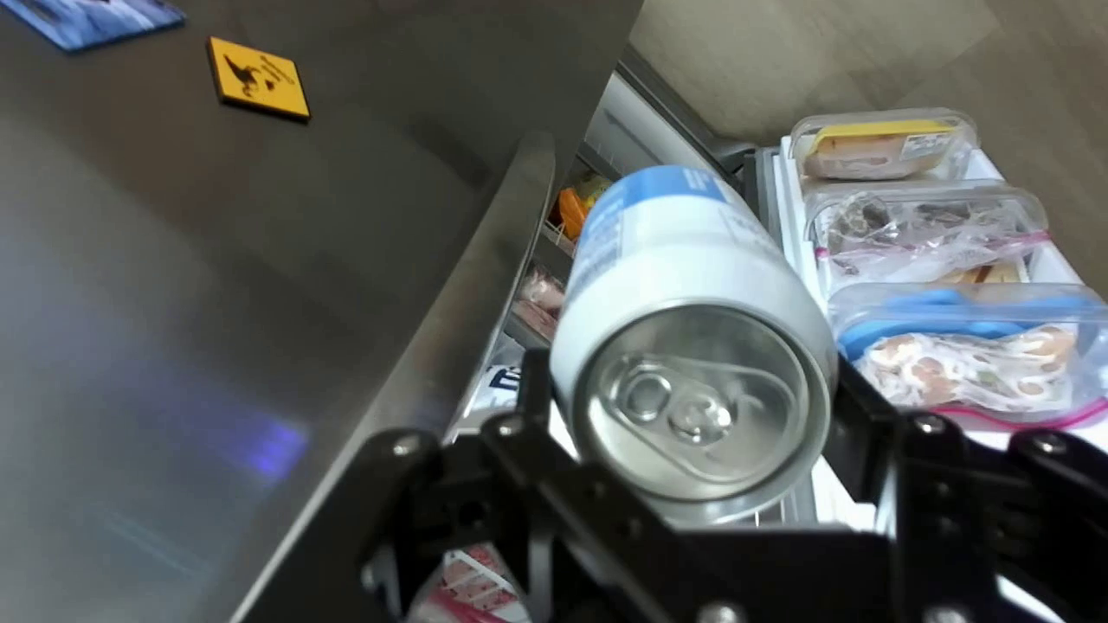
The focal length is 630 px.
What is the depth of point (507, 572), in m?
0.121
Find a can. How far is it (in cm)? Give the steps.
Location: (694, 357)
Edge pixels: (570, 431), (794, 273)
Apparent size = √((794 - 570)² + (431 - 273)²) = 274 px
Real size ≈ 6.3 cm
Depth = focal length × real size / apparent size = 630 × 6.3 / 274 = 14.5 cm
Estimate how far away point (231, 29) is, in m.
0.406
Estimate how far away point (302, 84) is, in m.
0.422
